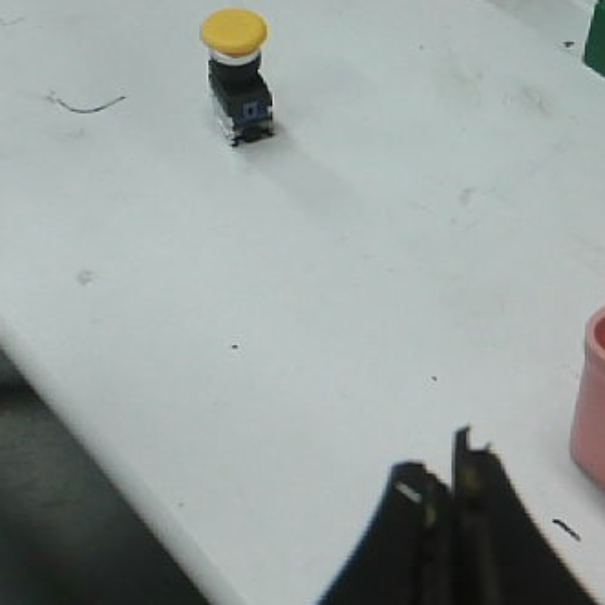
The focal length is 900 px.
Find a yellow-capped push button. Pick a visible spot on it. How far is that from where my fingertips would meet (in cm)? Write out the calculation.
Where the fingertips would meet: at (454, 529), depth ≈ 11.7 cm
Yellow-capped push button: at (231, 30), depth ≈ 51.7 cm
Forward = object depth − fingertip depth = 51.7 − 11.7 = 40.0 cm
Right of the fingertips ≈ -11.8 cm
Down from the fingertips ≈ -17.6 cm
Distance = √(forward² + right² + down²) = √(40.0² + (-11.8)² + (-17.6)²) = 45.3 cm
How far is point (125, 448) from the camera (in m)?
0.438
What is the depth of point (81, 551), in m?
1.165
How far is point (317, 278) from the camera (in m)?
0.509
